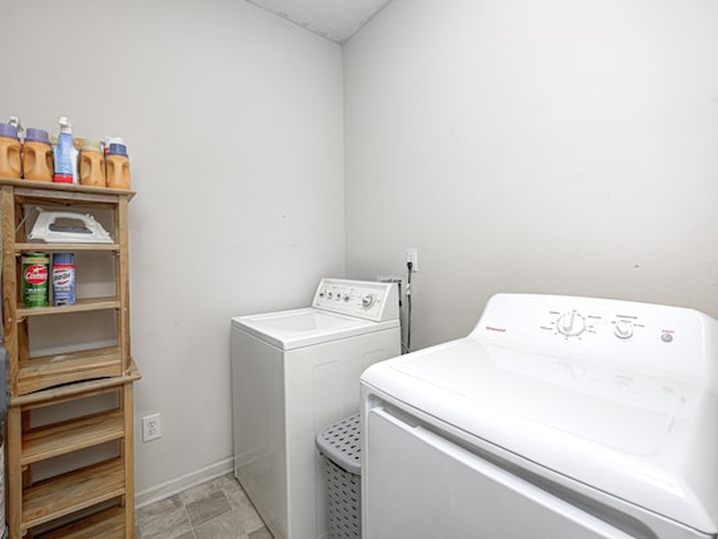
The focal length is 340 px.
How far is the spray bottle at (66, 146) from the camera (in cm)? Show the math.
Edges: (66, 117), (65, 183)
True span ≈ 23.0 cm
Apparent span = sqrt((66 - 65)^2 + (183 - 117)^2) = 66 px
Distance = focal length * true span / apparent span = 340 * 23.0 / 66 = 118.5 cm
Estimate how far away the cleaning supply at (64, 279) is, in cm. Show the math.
Edges: (63, 252), (63, 305)
True span ≈ 18.6 cm
Apparent span = 305 - 252 = 53 px
Distance = focal length * true span / apparent span = 340 * 18.6 / 53 = 119.3 cm
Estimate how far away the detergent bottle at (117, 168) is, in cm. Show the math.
Edges: (116, 141), (119, 189)
True span ≈ 18.1 cm
Apparent span = sqrt((119 - 116)^2 + (189 - 141)^2) = 48 px
Distance = focal length * true span / apparent span = 340 * 18.1 / 48 = 128.2 cm
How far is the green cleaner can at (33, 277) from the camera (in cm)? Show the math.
Edges: (35, 252), (35, 307)
True span ≈ 18.9 cm
Apparent span = 307 - 252 = 55 px
Distance = focal length * true span / apparent span = 340 * 18.9 / 55 = 116.8 cm
